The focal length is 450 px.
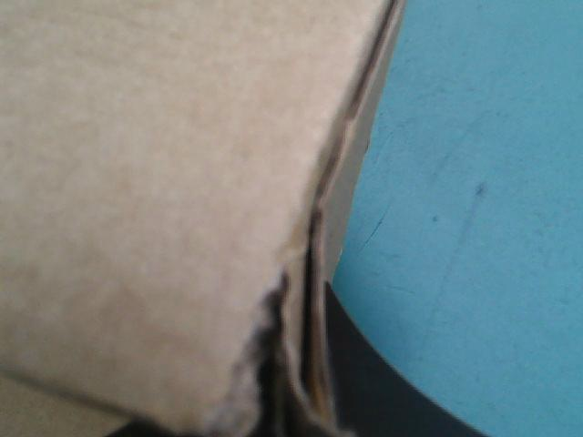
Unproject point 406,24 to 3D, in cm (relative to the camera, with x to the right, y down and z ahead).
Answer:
(8.9, -13.3, 34.7)

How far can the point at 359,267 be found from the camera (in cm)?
31.0

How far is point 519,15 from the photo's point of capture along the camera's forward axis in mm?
339

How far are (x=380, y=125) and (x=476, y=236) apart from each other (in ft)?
0.337

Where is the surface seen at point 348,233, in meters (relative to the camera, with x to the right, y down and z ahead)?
(0.041, 0.025, 0.315)

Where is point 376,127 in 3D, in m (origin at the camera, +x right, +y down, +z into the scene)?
(0.063, -0.051, 0.331)

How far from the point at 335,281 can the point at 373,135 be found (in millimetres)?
110

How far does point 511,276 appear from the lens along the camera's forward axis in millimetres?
297

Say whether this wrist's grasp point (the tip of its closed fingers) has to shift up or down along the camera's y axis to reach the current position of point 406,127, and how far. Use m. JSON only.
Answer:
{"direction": "up", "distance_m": 0.083}

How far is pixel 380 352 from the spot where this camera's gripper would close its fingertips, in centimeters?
19.5

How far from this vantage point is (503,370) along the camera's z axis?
0.286m

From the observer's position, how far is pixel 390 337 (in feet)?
0.975

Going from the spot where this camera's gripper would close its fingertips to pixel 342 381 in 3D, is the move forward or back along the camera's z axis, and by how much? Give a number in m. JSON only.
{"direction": "back", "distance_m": 0.048}

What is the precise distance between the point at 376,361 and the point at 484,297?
0.801 feet

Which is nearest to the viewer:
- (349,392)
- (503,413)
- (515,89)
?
(349,392)

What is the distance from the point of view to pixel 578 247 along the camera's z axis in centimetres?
29.7

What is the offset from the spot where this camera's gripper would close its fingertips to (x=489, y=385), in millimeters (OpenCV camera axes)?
(123, 86, 162)

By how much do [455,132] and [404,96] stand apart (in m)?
0.045

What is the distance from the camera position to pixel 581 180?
30.6 centimetres

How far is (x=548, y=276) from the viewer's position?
0.968ft

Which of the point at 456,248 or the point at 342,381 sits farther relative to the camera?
the point at 456,248

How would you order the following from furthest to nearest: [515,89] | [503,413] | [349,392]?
1. [515,89]
2. [503,413]
3. [349,392]

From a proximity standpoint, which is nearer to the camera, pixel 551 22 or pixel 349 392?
pixel 349 392

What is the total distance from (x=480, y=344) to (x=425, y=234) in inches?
3.03

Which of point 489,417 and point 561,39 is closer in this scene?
point 489,417

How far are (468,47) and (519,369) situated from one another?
0.740ft

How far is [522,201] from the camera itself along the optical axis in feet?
1.009
